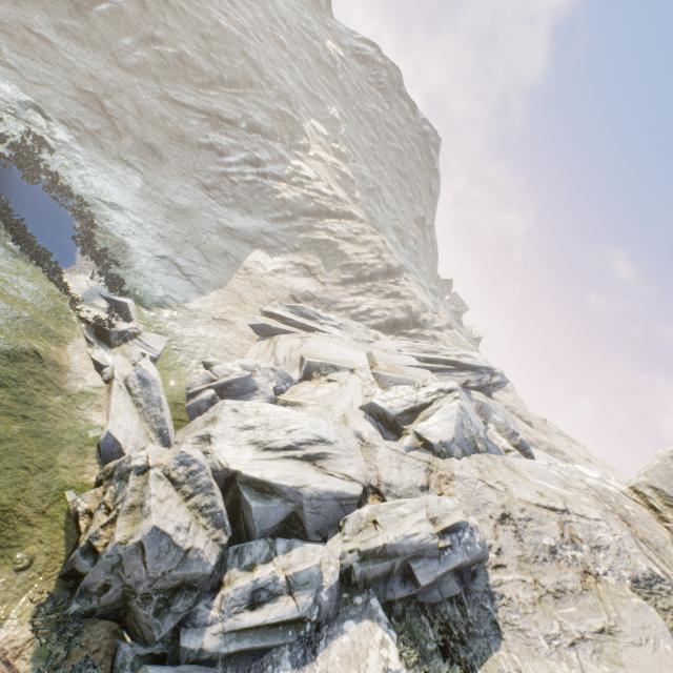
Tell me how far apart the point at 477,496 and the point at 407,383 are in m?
8.18

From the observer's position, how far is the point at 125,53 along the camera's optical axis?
87.2 ft

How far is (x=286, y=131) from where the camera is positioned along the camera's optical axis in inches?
1678

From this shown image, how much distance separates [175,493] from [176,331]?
33.4 ft

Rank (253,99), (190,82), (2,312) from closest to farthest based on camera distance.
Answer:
(2,312), (190,82), (253,99)

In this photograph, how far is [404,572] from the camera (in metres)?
9.09

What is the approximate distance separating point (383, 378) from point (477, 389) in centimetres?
639

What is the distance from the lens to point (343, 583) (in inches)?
365

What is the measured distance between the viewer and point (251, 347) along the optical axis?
20.5m

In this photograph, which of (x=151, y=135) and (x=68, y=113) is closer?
(x=68, y=113)

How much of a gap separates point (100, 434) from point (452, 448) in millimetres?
12593

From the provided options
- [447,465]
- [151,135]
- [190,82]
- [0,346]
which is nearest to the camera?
[0,346]

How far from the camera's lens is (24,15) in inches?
819

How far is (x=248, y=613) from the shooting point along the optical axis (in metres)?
7.85

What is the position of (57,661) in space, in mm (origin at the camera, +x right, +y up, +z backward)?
(-5237, -6105, -6312)

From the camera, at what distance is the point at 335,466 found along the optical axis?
1213 centimetres

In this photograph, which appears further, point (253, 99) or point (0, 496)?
point (253, 99)

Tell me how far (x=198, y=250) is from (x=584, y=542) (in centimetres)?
2473

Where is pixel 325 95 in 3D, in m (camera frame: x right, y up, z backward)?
(-2.11, 46.17, -64.38)

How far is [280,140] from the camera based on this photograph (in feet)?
135

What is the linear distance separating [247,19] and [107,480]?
6435 centimetres

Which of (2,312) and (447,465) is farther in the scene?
(447,465)

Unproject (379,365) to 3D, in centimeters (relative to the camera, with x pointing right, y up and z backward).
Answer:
(271, -184, -2141)
